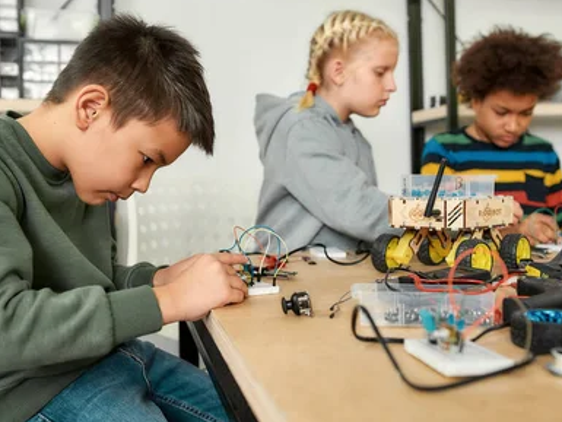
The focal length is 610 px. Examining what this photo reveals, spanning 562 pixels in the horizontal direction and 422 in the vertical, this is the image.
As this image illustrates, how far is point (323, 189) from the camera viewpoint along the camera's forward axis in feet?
4.58

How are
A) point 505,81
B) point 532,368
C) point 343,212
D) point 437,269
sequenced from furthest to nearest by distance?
point 505,81 > point 343,212 > point 437,269 > point 532,368

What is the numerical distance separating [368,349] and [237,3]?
1.82 metres

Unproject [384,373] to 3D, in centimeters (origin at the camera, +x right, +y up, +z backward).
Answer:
(8, -12, -47)

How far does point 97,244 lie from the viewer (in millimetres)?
1027

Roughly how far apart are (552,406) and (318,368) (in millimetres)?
165

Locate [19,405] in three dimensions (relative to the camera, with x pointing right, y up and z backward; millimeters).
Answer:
(-330, -245, -764)

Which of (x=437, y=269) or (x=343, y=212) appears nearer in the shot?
(x=437, y=269)

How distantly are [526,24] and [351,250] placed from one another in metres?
1.54

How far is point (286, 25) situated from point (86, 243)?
1.41m

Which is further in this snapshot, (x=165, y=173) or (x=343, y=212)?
(x=165, y=173)

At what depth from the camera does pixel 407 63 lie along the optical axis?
7.47ft

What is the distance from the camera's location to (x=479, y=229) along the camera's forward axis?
950 millimetres

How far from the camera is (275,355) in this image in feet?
1.71

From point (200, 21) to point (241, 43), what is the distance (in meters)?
0.16

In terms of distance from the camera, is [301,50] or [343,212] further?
[301,50]

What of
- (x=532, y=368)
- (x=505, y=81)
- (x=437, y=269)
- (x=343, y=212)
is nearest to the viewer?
(x=532, y=368)

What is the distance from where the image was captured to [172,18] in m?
2.07

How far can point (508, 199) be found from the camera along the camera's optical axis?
3.22 feet

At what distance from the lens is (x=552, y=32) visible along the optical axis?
2.43 metres

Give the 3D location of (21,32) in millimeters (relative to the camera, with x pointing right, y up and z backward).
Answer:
(-746, 511, -1723)

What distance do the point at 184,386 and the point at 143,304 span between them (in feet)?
1.12

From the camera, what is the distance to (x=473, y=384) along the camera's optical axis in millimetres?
447
